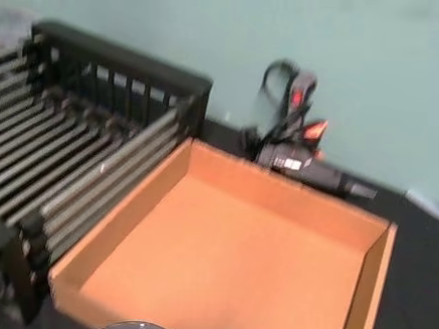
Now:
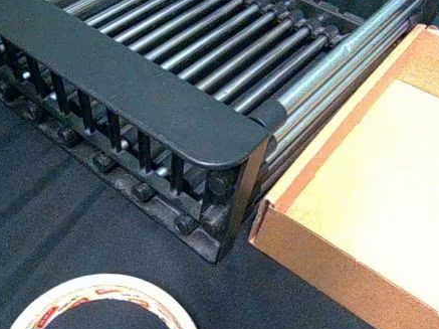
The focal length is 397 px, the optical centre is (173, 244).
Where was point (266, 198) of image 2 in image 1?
[49, 275]
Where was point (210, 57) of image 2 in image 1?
[40, 167]
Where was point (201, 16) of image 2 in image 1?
[41, 133]
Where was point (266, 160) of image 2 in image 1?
[47, 248]
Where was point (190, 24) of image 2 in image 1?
[31, 140]
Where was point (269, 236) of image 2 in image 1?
[63, 300]
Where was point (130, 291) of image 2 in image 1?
out of view
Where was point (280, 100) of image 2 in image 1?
[43, 207]
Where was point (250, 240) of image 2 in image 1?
[55, 305]
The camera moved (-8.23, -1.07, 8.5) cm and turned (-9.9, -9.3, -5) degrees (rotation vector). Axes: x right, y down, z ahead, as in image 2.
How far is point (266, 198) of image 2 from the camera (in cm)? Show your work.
Match in image 1: (49, 275)
Lens distortion: small
With the camera's turn undone = (49, 275) rotated by (9.9, 9.3, 5) degrees = (117, 198)
Parallax in x = 117 - 266 = -149 px
Pixels from centre = 117 - 173 = -56 px
Depth = (focal length × move right - pixels from centre × move ahead) / parallax = (397 × (-8.23) - (-56) × 8.5) / (-149) = (-3267.31 - (-476)) / (-149) = -2791.31 / (-149) = 18.7 cm
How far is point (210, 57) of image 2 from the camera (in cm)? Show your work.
Match in image 1: (40, 167)
Lens distortion: small
With the camera's turn undone = (40, 167) rotated by (9.9, 9.3, 5) degrees = (114, 88)
Parallax in x = 114 - 210 = -96 px
Pixels from centre = 114 - 173 = -59 px
Depth = (focal length × move right - pixels from centre × move ahead) / parallax = (397 × (-8.23) - (-59) × 8.5) / (-96) = (-3267.31 - (-501.5)) / (-96) = -2765.81 / (-96) = 28.8 cm
